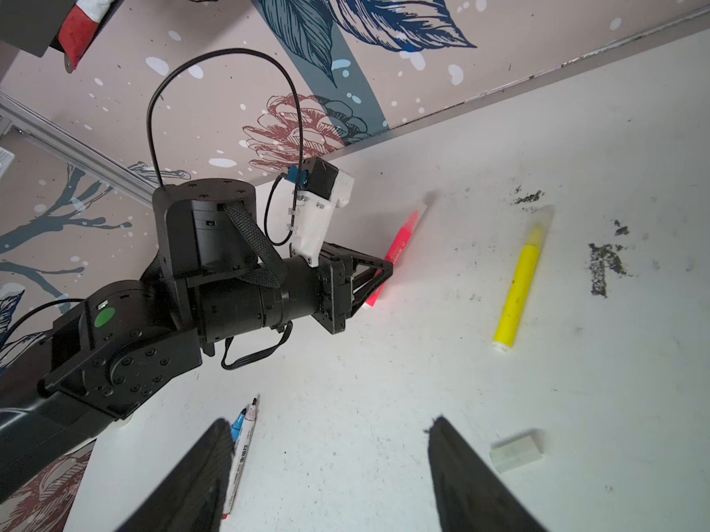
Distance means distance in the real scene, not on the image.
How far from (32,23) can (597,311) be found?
54.1 cm

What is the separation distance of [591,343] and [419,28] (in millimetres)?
371

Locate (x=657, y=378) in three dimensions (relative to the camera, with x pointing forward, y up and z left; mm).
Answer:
(241, -77, -220)

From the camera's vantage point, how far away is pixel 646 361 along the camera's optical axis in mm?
247

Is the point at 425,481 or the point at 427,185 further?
the point at 427,185

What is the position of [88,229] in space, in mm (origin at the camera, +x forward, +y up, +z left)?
(634, 79, 615)

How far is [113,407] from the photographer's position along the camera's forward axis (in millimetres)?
188

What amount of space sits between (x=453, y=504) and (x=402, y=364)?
255 mm

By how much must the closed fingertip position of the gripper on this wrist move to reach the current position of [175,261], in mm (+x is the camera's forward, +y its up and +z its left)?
(99, 52, 115)

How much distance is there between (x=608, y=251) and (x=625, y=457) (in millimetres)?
151

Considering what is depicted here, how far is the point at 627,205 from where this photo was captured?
0.947 feet

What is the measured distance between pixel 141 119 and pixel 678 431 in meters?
0.801

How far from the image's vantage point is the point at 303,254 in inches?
10.89

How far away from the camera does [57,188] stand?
1.938 ft

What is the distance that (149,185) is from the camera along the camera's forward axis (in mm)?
724

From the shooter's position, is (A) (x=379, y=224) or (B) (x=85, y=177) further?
(B) (x=85, y=177)

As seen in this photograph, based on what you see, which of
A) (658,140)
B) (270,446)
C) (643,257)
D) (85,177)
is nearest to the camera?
(643,257)

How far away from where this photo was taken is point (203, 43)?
41.2 centimetres

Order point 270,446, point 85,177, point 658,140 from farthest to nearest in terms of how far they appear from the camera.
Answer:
point 85,177 → point 270,446 → point 658,140

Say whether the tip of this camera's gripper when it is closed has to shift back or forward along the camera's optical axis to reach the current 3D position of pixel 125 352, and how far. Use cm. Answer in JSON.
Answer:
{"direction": "forward", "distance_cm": 8.4}

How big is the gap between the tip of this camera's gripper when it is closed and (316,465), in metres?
0.293

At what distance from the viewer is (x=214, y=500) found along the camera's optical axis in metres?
0.080

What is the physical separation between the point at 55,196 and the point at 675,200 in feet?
3.177

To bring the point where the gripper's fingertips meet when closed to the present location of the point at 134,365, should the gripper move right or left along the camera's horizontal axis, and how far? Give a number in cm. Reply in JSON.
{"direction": "left", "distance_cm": 13.7}

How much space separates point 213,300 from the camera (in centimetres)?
22.6

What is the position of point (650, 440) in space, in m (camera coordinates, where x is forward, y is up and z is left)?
(0.232, -0.115, -0.207)

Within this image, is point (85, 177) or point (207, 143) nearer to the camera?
point (207, 143)
